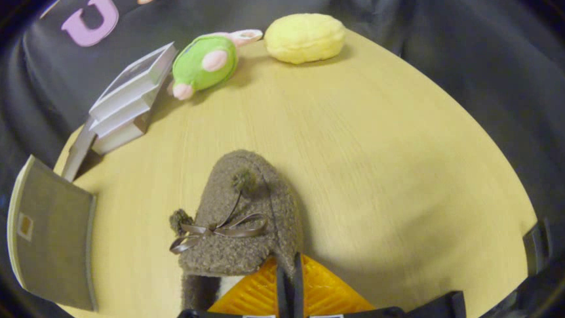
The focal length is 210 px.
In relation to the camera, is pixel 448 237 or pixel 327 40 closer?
pixel 448 237

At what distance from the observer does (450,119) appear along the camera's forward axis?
0.760 feet

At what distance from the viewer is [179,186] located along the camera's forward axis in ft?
0.88

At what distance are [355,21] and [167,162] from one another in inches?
29.43

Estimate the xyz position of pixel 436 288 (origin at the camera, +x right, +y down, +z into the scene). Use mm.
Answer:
(148, 140, 128)

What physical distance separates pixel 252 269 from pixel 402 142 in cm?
22.2

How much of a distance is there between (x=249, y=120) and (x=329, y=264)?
9.73 inches

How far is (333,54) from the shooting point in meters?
0.38

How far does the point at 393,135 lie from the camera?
0.778 feet

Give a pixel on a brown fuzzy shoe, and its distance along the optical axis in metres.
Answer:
(242, 206), 0.154 metres

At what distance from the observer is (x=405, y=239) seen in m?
0.17

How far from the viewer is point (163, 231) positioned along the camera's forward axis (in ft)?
0.75

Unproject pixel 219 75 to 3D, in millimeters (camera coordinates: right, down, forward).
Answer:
(-123, -187, 377)

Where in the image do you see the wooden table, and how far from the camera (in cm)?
(392,161), 21.6 cm

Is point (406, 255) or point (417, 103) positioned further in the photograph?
point (417, 103)

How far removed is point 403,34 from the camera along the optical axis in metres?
0.60

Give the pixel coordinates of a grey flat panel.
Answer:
(55, 236)

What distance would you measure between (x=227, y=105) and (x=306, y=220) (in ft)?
0.86

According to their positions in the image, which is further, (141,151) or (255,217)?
(141,151)

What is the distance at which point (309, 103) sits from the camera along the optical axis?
0.31 m
